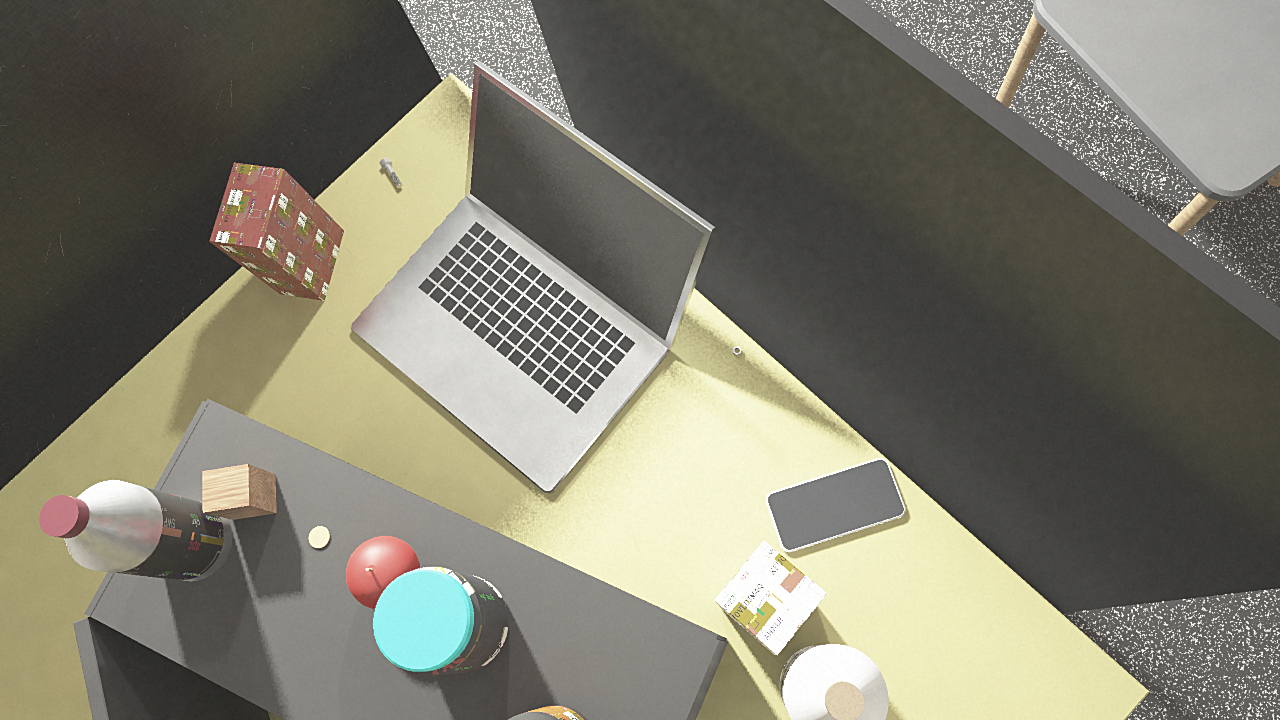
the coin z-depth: 89.9 cm
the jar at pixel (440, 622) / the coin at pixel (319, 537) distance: 20.3 cm
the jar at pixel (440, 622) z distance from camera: 75.3 cm
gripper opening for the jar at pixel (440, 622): 7.6 cm
